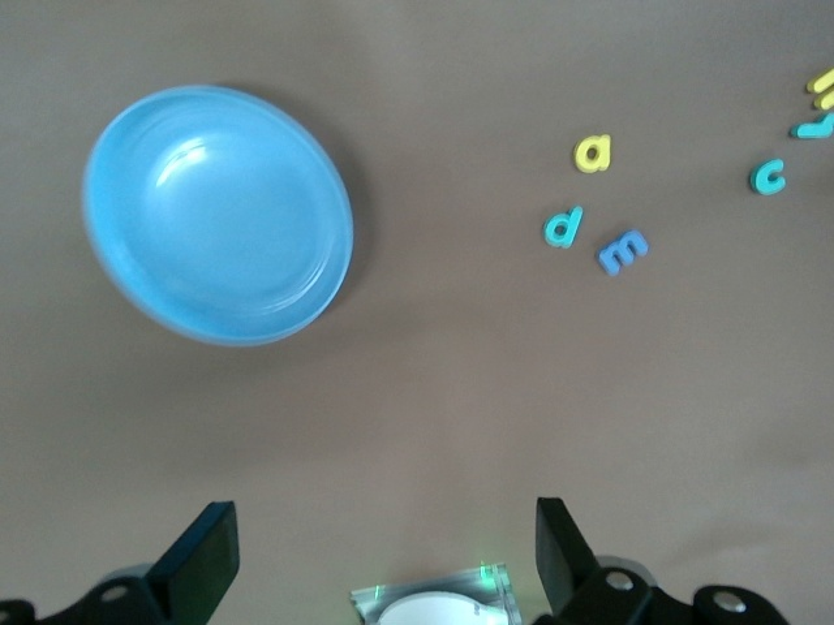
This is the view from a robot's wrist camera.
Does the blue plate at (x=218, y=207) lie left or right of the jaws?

left

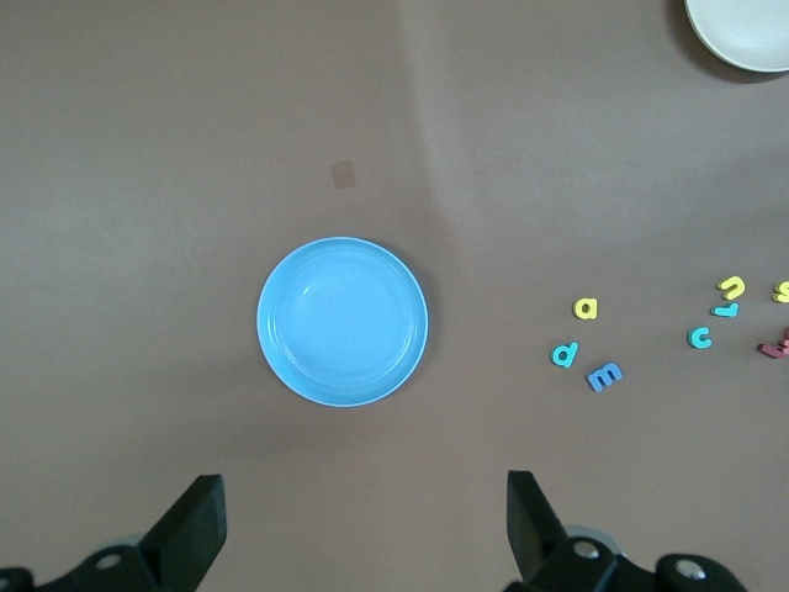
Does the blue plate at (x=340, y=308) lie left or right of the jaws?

left

